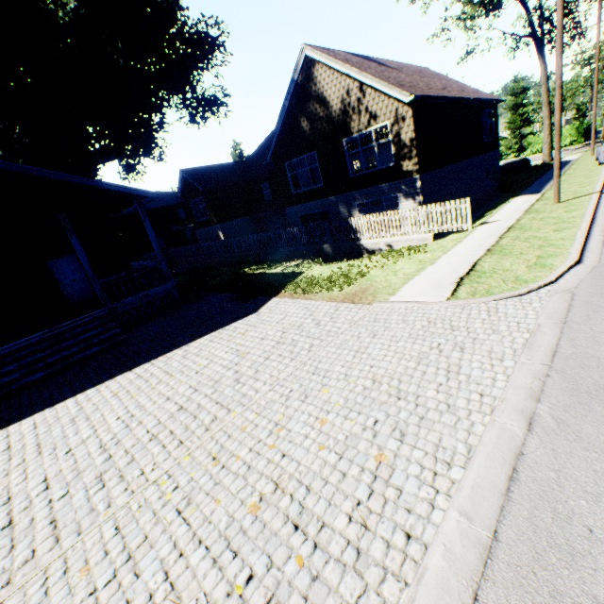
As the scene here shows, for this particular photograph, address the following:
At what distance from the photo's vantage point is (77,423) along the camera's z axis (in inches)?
237

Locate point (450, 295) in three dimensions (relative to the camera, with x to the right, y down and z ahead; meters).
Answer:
(3.39, -0.14, 6.88)

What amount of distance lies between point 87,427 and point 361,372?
5331 millimetres

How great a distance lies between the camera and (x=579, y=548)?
232 cm

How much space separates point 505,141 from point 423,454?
2200 inches

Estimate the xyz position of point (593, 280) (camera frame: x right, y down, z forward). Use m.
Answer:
(5.83, -0.43, 6.05)

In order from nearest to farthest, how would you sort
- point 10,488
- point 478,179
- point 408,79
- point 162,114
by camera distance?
point 10,488 < point 408,79 < point 478,179 < point 162,114

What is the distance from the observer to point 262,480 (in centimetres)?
358

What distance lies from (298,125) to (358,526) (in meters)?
20.6

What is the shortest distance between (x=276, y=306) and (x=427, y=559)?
25.3 ft

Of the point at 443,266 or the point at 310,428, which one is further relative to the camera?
the point at 443,266

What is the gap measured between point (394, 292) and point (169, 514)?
21.7 ft

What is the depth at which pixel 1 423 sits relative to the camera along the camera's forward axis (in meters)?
6.90

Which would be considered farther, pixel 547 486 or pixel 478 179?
pixel 478 179

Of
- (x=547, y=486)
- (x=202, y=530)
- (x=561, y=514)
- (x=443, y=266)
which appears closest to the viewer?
(x=561, y=514)

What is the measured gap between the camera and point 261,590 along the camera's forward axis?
255cm

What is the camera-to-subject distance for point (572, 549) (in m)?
2.32

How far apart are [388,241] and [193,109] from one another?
93.1ft

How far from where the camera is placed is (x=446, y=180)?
17.7 m

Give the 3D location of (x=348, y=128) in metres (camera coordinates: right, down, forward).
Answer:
(2.58, -9.55, 16.66)

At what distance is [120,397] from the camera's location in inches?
259

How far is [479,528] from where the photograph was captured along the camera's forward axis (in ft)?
8.56

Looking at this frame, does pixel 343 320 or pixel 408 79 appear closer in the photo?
pixel 343 320
